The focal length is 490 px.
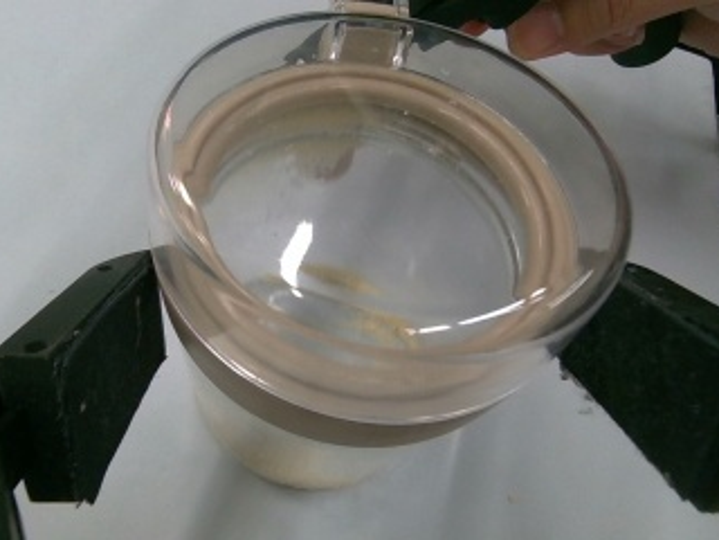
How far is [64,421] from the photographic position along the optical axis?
0.062 metres

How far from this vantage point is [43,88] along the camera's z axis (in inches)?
8.12

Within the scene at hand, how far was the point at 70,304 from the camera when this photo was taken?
7.2cm

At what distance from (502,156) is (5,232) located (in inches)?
6.93

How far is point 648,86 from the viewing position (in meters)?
0.289

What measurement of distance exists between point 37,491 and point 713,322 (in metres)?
0.099

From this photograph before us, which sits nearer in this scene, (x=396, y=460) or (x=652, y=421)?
(x=652, y=421)

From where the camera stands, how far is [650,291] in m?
0.081

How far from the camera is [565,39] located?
15.2 centimetres

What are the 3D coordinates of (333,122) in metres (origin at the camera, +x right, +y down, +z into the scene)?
(-0.006, -0.031, 0.101)

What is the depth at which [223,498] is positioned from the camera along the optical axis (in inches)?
5.64

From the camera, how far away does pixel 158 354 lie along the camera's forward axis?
91mm

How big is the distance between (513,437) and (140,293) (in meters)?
0.138

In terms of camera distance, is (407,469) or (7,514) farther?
(407,469)

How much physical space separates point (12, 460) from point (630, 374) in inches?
3.66

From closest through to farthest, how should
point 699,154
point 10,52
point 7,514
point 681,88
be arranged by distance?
point 7,514
point 10,52
point 699,154
point 681,88

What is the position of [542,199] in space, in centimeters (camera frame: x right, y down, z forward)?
(3.4, -1.3, 9.6)
